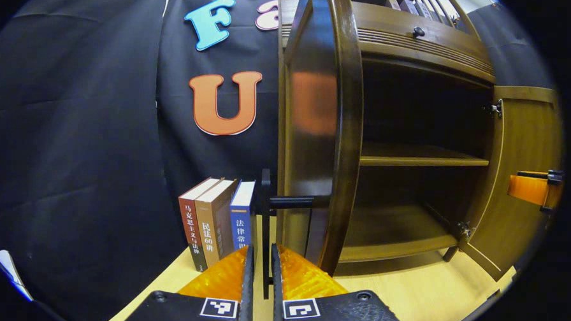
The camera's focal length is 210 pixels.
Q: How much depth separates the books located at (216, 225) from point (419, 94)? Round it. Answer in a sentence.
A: From the camera, point (419, 94) is more distant than the books located at (216, 225) by 8 inches.
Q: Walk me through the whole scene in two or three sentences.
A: A wooden cabinet with open doors and empty shelves takes up the right side, seen through a wide fisheye view. To its left, three books stand upright against a black fabric backdrop with colourful letters on it, including a blue F and an orange U. Two orange gripper fingers with black-and-white markers reach in from the bottom edge.
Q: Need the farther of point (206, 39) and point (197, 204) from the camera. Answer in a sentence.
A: From the camera's viewpoint, the farther of point (206, 39) and point (197, 204) is point (206, 39).
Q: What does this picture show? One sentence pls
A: It shows a gripper with orange fingers near an open, dark brown wooden cabinet, with three books standing beside it and large letters on a black backdrop.
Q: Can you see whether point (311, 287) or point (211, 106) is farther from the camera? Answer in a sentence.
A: Between point (311, 287) and point (211, 106), the object deeper in the scene is point (211, 106).
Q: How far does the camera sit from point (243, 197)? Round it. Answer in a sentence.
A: Point (243, 197) appears at a camera distance of 16 inches.
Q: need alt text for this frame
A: Wrist-camera view of a gripper with orange fingers in front of an open wooden cabinet and a few upright books.
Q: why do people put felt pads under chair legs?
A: Felt pads keep the legs from scratching the floor and make the chair quieter to move.
